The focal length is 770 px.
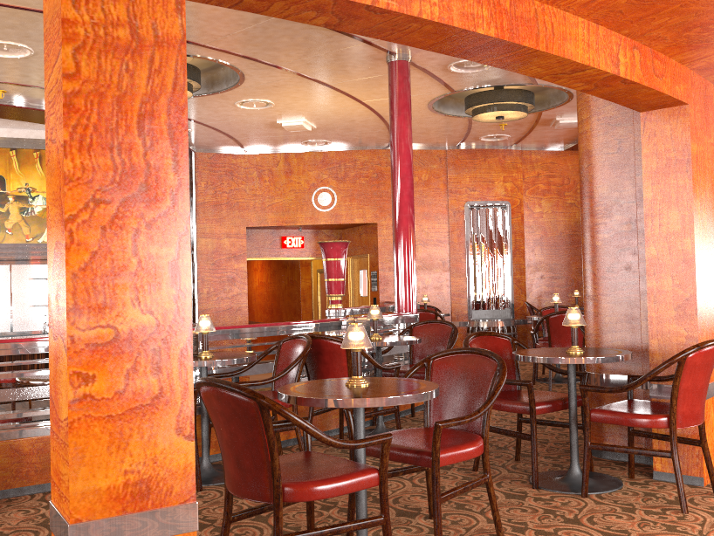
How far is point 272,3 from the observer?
2.52 m

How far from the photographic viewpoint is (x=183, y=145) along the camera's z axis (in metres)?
2.18

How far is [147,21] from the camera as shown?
2.13 metres

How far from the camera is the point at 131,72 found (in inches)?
82.7

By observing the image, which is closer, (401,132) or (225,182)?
(401,132)

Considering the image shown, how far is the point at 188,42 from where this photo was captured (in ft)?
21.3

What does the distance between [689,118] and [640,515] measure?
6.88ft

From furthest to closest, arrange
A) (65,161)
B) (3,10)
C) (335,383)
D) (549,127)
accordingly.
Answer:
(549,127) > (3,10) > (335,383) > (65,161)

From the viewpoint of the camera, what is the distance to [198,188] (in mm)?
11429

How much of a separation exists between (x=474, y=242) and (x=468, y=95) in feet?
11.5

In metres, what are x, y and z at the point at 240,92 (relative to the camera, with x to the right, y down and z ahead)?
(-1.24, -1.87, 8.23)

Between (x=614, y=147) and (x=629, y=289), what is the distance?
0.88m

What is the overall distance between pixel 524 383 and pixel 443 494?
1287 millimetres

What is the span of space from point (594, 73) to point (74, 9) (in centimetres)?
236

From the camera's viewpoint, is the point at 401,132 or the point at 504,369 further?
the point at 401,132

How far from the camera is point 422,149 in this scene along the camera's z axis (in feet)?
38.6

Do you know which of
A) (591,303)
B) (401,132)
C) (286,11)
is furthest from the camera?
(401,132)

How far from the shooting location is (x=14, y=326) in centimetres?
1079

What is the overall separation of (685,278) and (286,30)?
146 inches

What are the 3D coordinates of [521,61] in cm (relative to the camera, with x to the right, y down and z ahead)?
(70, -87, 329)

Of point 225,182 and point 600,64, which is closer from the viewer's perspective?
point 600,64

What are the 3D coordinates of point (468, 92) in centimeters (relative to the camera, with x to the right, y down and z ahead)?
(135, -212, 939)

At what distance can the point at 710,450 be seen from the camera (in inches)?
168
